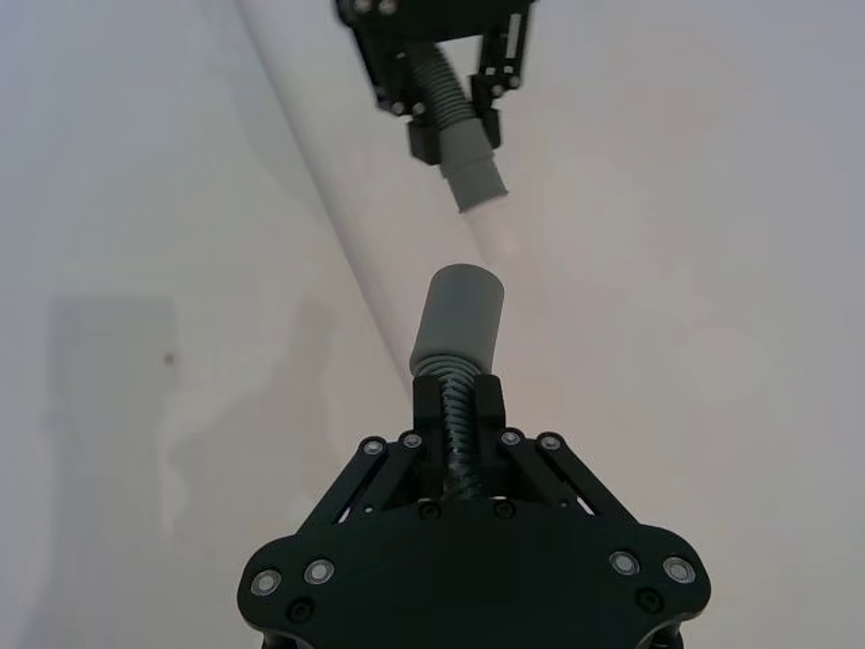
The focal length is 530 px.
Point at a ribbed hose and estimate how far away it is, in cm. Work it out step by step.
Position in the image: (449, 107)
Edges: (423, 89), (456, 75)
Size in the image = √((456 − 423)² + (89 − 75)²) = 36 px
Physical size ≈ 1.4 cm
Distance from the camera = focal length × physical size / size in the image = 530 × 1.4 / 36 = 20.6 cm
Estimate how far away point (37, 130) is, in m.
0.26
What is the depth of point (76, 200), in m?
0.26
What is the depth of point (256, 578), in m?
0.10
